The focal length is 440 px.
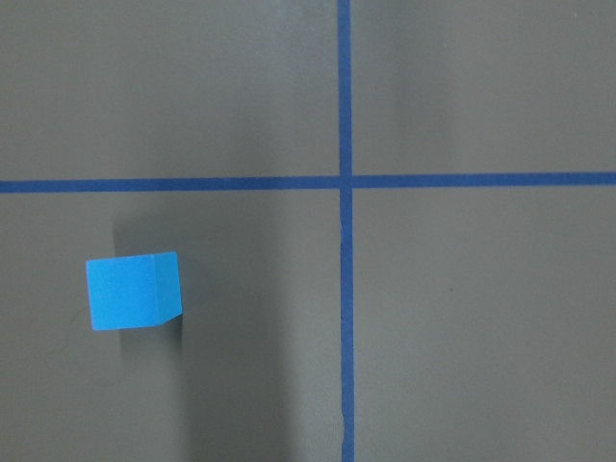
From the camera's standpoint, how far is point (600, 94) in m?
0.344

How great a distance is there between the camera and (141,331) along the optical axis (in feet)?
1.202

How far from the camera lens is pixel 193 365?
36.5 cm

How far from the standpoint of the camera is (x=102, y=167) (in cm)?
36.3

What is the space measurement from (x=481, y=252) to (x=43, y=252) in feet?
1.172

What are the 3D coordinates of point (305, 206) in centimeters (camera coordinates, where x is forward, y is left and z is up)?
(35.7, 0.2, 1.8)

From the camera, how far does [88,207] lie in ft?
1.197

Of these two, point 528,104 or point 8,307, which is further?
point 8,307

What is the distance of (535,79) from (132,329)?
380mm

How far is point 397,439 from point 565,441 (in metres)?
0.134

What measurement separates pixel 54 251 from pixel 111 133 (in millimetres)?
109

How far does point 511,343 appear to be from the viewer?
1.161 feet

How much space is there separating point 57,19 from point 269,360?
32.8 cm

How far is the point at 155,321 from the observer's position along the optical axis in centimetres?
31.1

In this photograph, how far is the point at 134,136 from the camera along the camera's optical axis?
1.185 feet

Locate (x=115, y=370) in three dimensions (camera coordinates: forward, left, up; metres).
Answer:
(0.368, 0.160, -0.117)

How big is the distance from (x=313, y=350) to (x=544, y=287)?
0.625 feet

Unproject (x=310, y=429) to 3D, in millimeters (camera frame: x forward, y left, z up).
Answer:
(363, -2, -164)

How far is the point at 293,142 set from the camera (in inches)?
14.01
